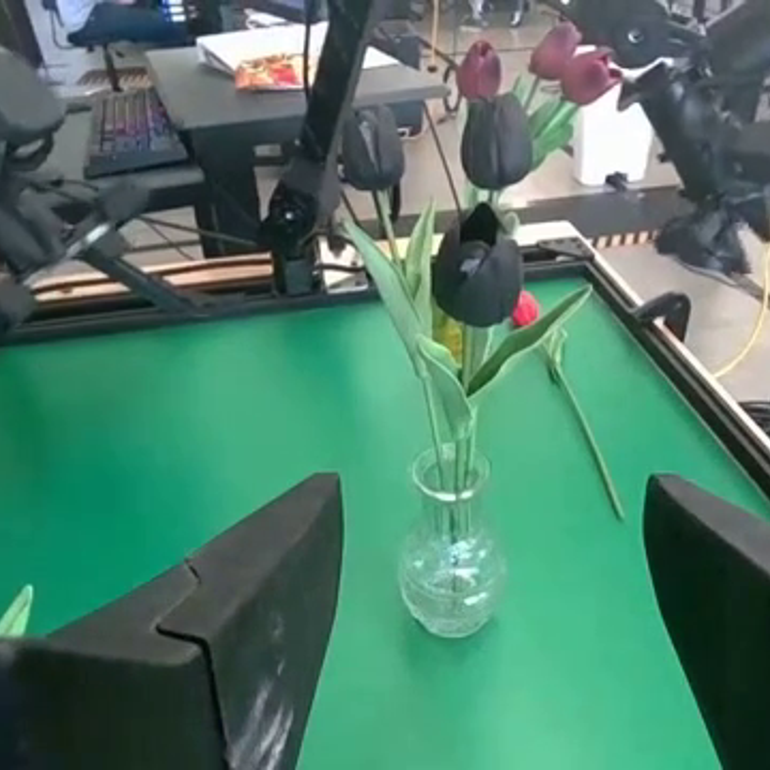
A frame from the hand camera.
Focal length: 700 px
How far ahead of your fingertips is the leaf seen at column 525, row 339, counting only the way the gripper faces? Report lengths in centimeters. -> 19.7 cm
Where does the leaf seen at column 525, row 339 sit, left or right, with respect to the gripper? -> right
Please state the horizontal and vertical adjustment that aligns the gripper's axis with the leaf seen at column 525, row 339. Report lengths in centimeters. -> right: 3.0 cm, down: 3.0 cm
